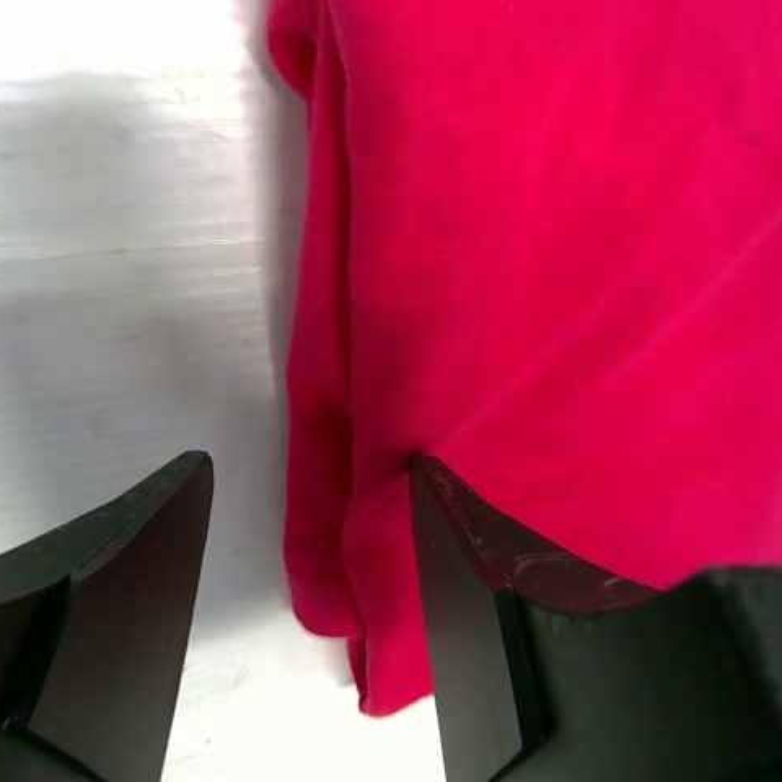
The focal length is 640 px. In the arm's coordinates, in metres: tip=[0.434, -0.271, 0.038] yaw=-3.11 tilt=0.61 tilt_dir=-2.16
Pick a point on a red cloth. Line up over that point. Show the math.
Red cloth: pixel (584, 251)
Where the gripper would land: (303, 461)
Offset right in the picture ~ 0.064 m
Offset up in the picture ~ 0.048 m
Picture right, in the arm's axes = (cos(yaw), sin(yaw)) = (cos(-3.11), sin(-3.11)) = (-1.000, -0.032)
Picture up, in the arm's axes = (-sin(yaw), cos(yaw)) = (0.032, -1.000)
Move = offset right * picture right + offset up * picture up = 0.064 * (-1.000, -0.032) + 0.048 * (0.032, -1.000) = (-0.062, -0.050) m
Goal = tip + move = (0.434, -0.271) + (-0.062, -0.050) = (0.372, -0.321) m
Length of the move = sqrt((-0.062)**2 + (-0.050)**2) = 0.080 m
Already lined up (within 0.02 m)? 0.080 >= 0.02, so no
